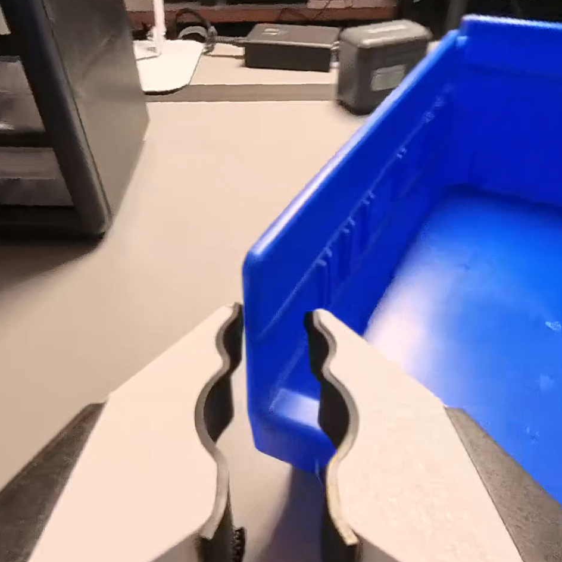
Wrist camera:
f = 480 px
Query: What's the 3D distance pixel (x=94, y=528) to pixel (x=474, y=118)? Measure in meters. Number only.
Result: 0.338
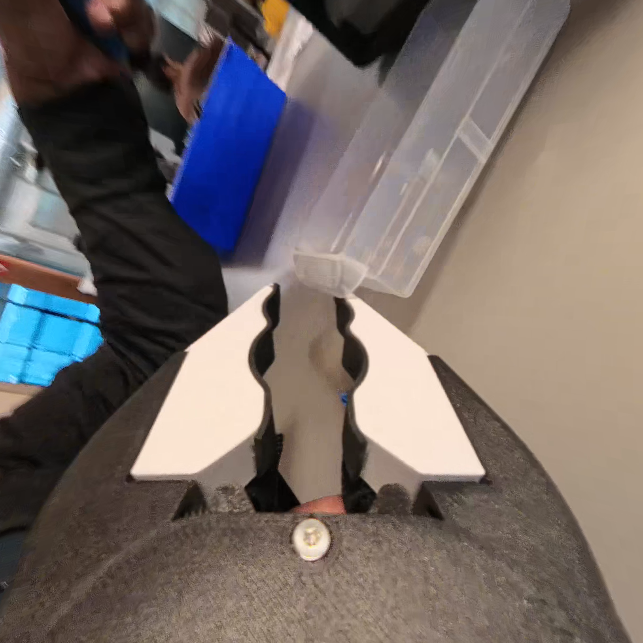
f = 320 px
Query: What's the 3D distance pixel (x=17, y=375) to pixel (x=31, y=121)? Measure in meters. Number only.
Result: 5.613
